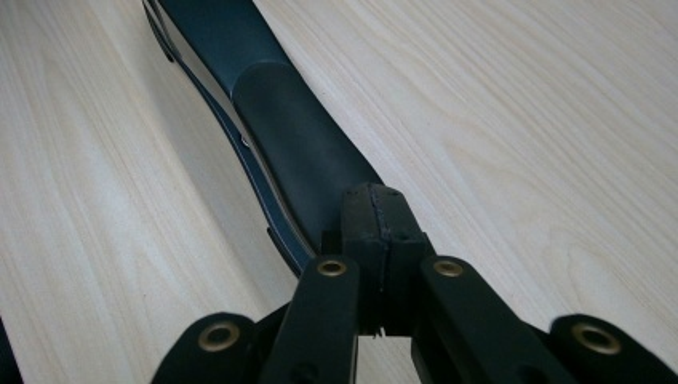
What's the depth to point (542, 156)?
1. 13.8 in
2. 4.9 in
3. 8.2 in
3. 8.2 in
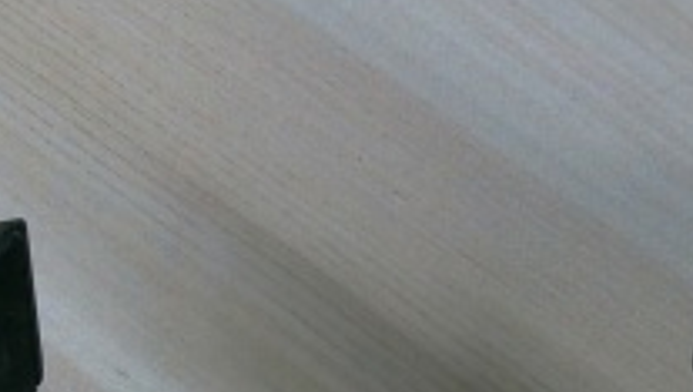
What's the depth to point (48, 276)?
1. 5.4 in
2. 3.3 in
1. 5.4 in
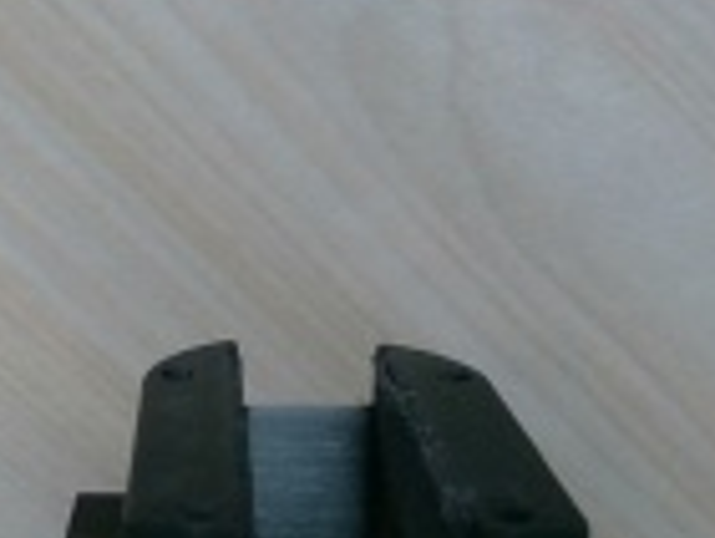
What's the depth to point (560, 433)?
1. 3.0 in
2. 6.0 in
2. 6.0 in
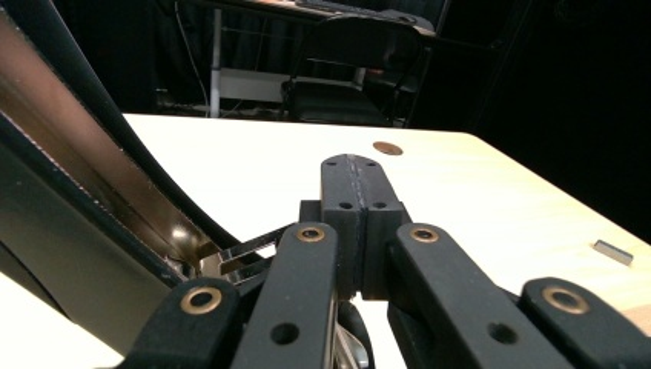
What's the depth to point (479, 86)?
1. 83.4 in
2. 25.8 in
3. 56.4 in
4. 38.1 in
3. 56.4 in
